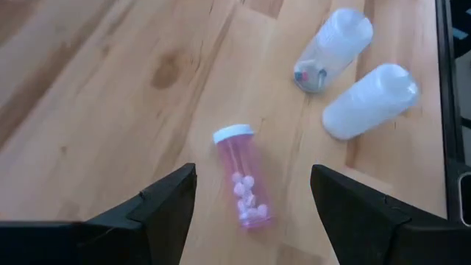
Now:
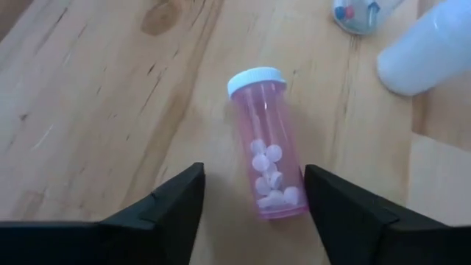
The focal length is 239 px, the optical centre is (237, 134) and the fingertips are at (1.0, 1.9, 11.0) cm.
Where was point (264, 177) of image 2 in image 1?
[243, 199]
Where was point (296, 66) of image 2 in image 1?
[264, 116]
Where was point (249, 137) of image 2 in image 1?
[231, 171]
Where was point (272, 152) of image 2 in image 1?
[247, 181]
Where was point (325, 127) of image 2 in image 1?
[283, 163]
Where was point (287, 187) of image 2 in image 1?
[259, 204]
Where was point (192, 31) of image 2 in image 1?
[189, 86]
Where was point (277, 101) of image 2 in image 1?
[248, 147]
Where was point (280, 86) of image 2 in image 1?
[251, 136]
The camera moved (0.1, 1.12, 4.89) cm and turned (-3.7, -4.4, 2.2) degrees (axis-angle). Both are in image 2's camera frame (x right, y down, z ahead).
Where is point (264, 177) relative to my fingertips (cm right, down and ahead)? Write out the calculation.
In image 1: (243, 199)
Lens distortion: small
Without the rotation = (243, 199) rotated by (3.7, 4.4, -2.2) degrees = (263, 182)
Disparity in y = 182 - 177 = 5 px, too small to triangulate
Depth by eye ≈ 10.3 cm
Right of the camera = (x - centre x) × depth / focal length = (264 - 237) × 10.3 / 239 = 1.2 cm
Down from the camera = (y - centre y) × depth / focal length = (177 - 134) × 10.3 / 239 = 1.9 cm
Offset = (right, down, depth) - fingertips = (1.2, 1.9, 10.3) - (1.0, 1.9, 11.0) = (0.2, 0.0, -0.7) cm
Between the fingers? yes
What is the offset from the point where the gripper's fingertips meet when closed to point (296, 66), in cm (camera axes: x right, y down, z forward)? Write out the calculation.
In image 1: (264, 116)
Lens distortion: small
Without the rotation = (264, 116) rotated by (3.7, 4.4, -2.2) degrees = (282, 99)
Disparity in y = 99 - 66 = 33 px
Pixels from centre = 99 - 134 = -35 px
Depth = (focal length × move down - pixels from centre × move ahead) / disparity = (239 × 1.12 - (-35) × 4.89) / 33 = (267.68 - (-171.15)) / 33 = 438.83 / 33 = 13.3 cm
Right of the camera = (x - centre x) × depth / focal length = (296 - 237) × 13.3 / 239 = 3.3 cm
Down from the camera = (y - centre y) × depth / focal length = (66 - 134) × 13.3 / 239 = -3.8 cm
Offset = (right, down, depth) - fingertips = (3.3, -3.8, 13.3) - (1.0, 1.9, 11.0) = (2.3, -5.7, 2.3) cm
Between the fingers? no
